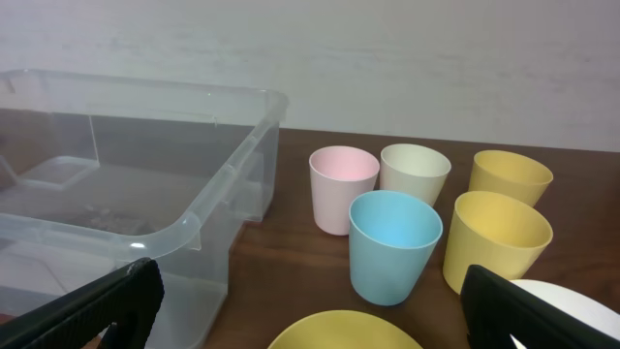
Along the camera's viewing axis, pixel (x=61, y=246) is 0.163 metres out.
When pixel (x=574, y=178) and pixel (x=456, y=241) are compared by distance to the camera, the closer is pixel (x=456, y=241).
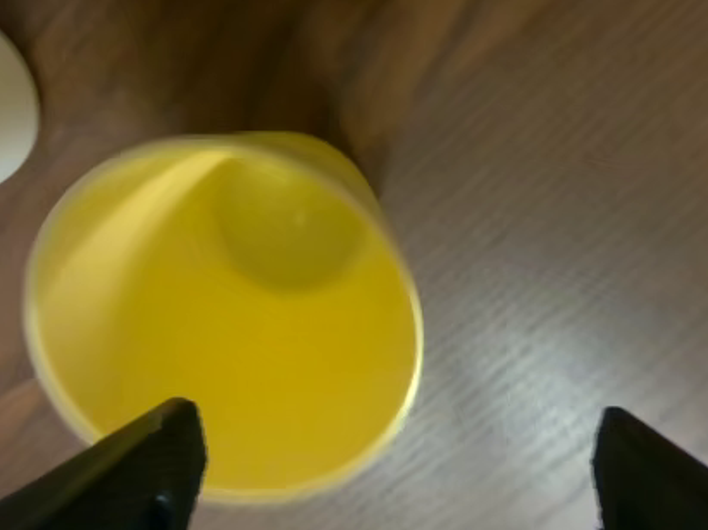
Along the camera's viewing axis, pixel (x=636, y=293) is 0.192 metres out.
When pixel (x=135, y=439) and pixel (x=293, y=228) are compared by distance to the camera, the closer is pixel (x=135, y=439).
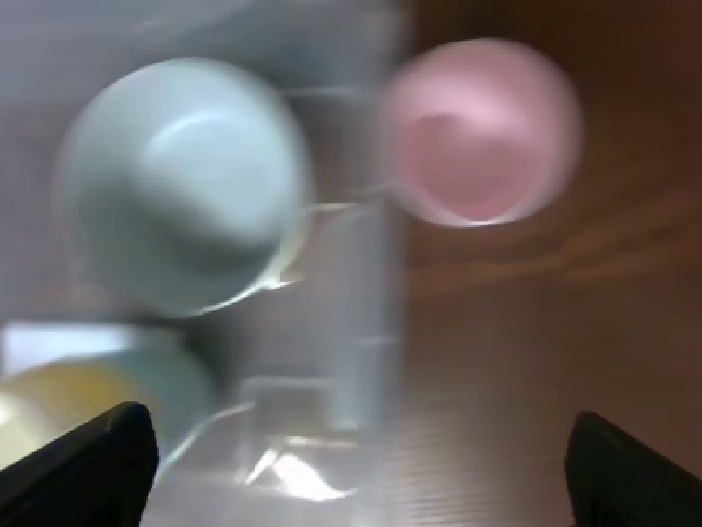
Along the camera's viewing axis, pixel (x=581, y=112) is 0.290 metres out.
